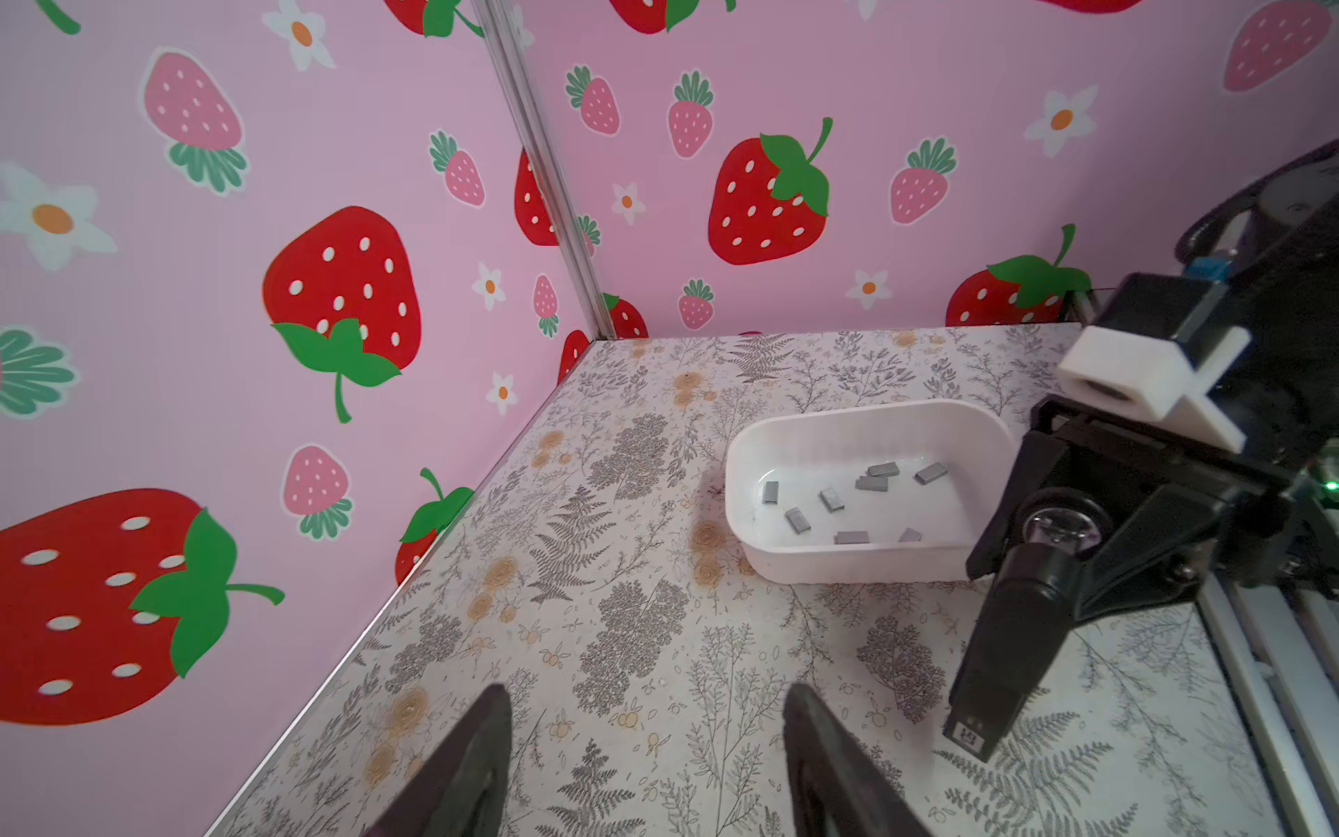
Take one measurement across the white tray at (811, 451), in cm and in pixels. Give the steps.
Real size ≈ 16.9 cm
Edge pixels: (870, 406), (873, 582)
Apparent size = sqrt((873 - 870)^2 + (582 - 406)^2) = 176 px
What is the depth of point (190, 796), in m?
0.417
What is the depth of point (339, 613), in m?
0.528
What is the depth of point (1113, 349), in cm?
18.6
